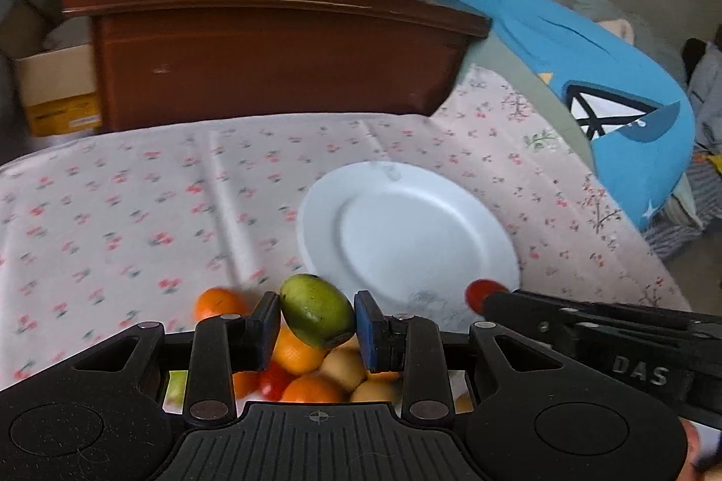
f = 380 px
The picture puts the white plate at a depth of 13 inches.
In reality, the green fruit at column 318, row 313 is 1 inch wide.
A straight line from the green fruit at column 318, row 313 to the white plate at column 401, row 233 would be 8 inches long.
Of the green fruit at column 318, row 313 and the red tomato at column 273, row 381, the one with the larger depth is the red tomato.
